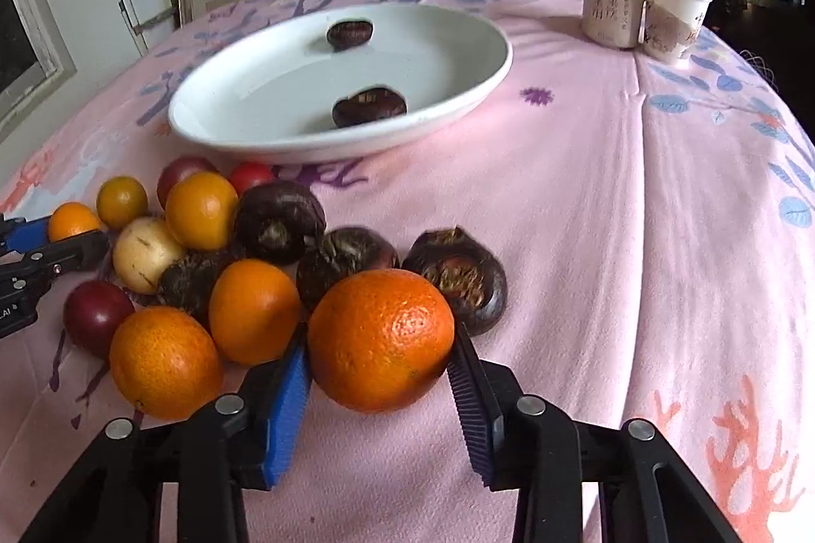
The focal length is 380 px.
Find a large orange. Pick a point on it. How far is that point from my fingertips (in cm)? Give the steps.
Where the fingertips would meet: pixel (384, 342), depth ≈ 12.9 cm
Large orange: pixel (381, 333), depth ≈ 9.9 cm
Ahead = object depth - fingertip depth = 9.9 - 12.9 = -3.0 cm
Right of the fingertips ≈ -0.1 cm
Down from the fingertips ≈ -1.1 cm
Straight-line distance = √(ahead² + right² + down²) = √((-3.0)² + (-0.1)² + (-1.1)²) = 3.2 cm
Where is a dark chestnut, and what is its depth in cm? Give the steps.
Position in the image: (467, 273)
Edges: (421, 234), (502, 314)
Size in the image = √((502 - 421)² + (314 - 234)²) = 114 px
Real size ≈ 4.4 cm
Depth = focal length × real size / size in the image = 380 × 4.4 / 114 = 14.7 cm
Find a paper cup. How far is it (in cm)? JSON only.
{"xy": [671, 1], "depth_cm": 22.3}
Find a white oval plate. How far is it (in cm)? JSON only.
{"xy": [260, 99], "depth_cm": 28.0}
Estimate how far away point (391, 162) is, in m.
0.216
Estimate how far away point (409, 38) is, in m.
0.316
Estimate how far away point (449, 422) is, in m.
0.122
